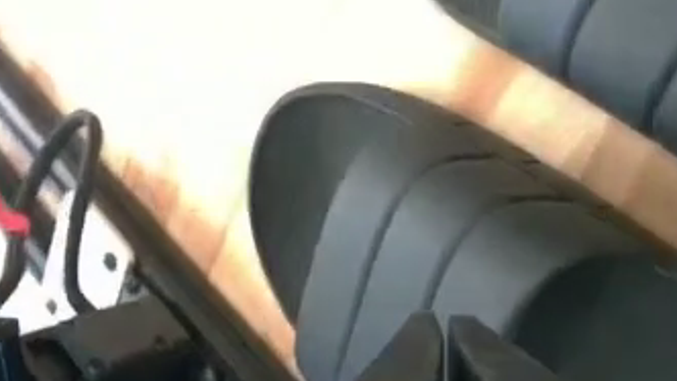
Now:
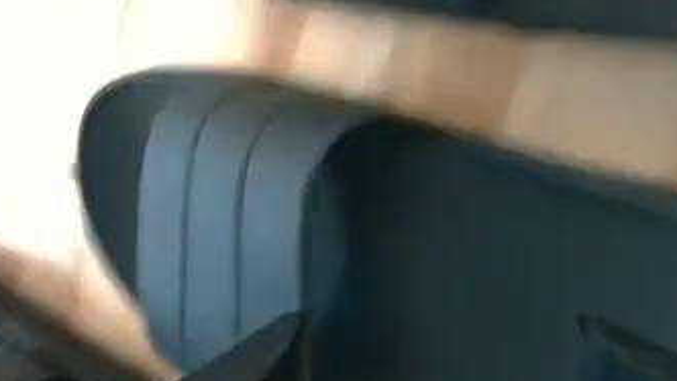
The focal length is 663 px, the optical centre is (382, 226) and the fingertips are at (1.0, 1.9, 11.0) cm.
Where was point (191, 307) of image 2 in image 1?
[352, 350]
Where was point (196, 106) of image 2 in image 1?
[404, 158]
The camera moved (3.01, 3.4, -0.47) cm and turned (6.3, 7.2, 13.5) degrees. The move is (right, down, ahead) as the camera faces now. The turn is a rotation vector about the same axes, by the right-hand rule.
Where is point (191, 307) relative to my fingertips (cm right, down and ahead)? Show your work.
Match in image 1: (352, 350)
Lens distortion: small
With the camera's turn undone = (352, 350) rotated by (-6.3, -7.2, -13.5) degrees = (306, 442)
Shift in y = 442 - 307 = 135 px
Pixels from centre = 442 - 226 = 216 px
Depth = (focal length × move down - pixels from centre × move ahead) / shift = (663 × 3.4 - 216 × (-0.47)) / 135 = (2254.2 - (-101.52)) / 135 = 2355.72 / 135 = 17.4 cm
Right of the camera = (x - centre x) × depth / focal length = (191 - 382) × 17.4 / 663 = -5.0 cm
Down from the camera = (y - centre y) × depth / focal length = (307 - 226) × 17.4 / 663 = 2.1 cm
Offset = (right, down, depth) - fingertips = (-5.0, 2.1, 17.4) - (1.0, 1.9, 11.0) = (-6.0, 0.2, 6.4) cm
Between the fingers? no
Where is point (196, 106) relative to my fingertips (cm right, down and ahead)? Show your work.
Match in image 1: (404, 158)
Lens distortion: small
With the camera's turn undone = (404, 158) rotated by (-6.3, -7.2, -13.5) degrees = (313, 237)
Shift in y = 237 - 106 = 131 px
Pixels from centre = 237 - 226 = 11 px
Depth = (focal length × move down - pixels from centre × move ahead) / shift = (663 × 3.4 - 11 × (-0.47)) / 131 = (2254.2 - (-5.17)) / 131 = 2259.37 / 131 = 17.2 cm
Right of the camera = (x - centre x) × depth / focal length = (196 - 382) × 17.2 / 663 = -4.8 cm
Down from the camera = (y - centre y) × depth / focal length = (106 - 226) × 17.2 / 663 = -3.1 cm
Offset = (right, down, depth) - fingertips = (-4.8, -3.1, 17.2) - (1.0, 1.9, 11.0) = (-5.8, -5.0, 6.2) cm
Between the fingers? no
